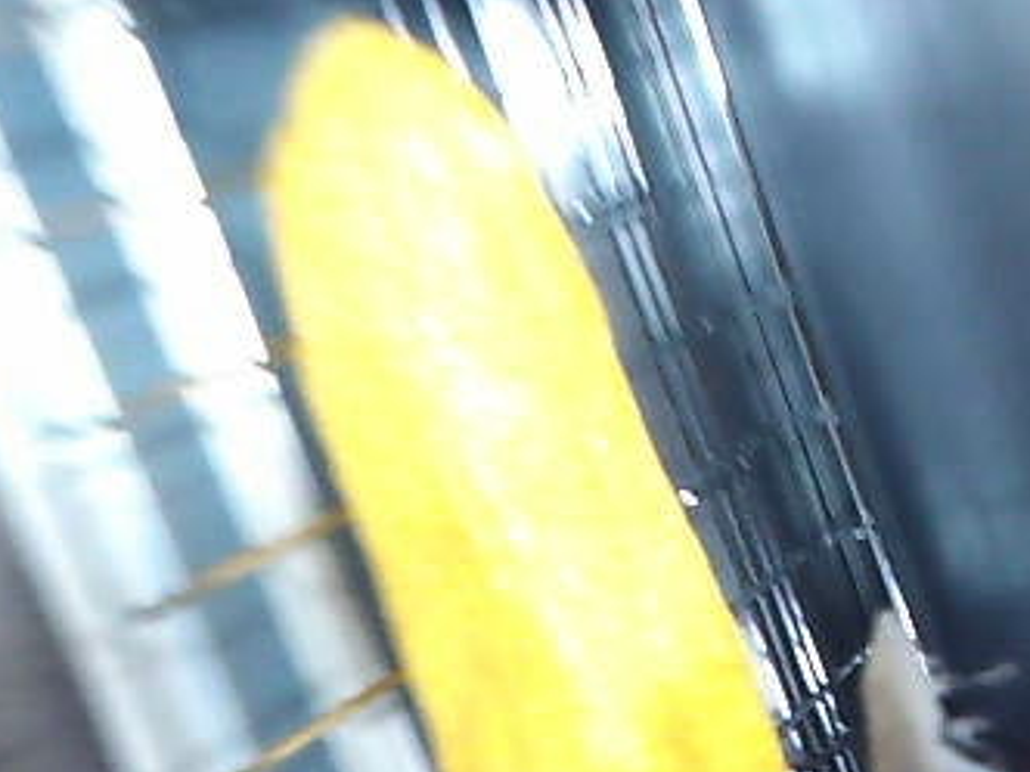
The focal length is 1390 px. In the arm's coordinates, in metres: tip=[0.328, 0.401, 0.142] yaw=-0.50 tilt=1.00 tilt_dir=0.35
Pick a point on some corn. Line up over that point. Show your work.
Corn: pixel (516, 627)
Going straight down, the gripper lands at: (432, 706)
Error right in the image ≈ 0.034 m
Error up in the image ≈ 0.014 m
Image right, in the arm's axes = (cos(yaw), sin(yaw)) = (cos(-0.50), sin(-0.50)) = (0.878, -0.479)
Image up, in the arm's axes = (-sin(yaw), cos(yaw)) = (0.479, 0.878)
Move = error right × image right + error up × image up = 0.034 × (0.878, -0.479) + 0.014 × (0.479, 0.878) = (0.037, -0.004) m
Target = tip + move = (0.328, 0.401) + (0.037, -0.004) = (0.365, 0.397) m
Distance to move = √(0.037² + (-0.004)²) = 0.037 m
Lined up to begin with (within 0.02 m)? 0.037 ≥ 0.02, so no
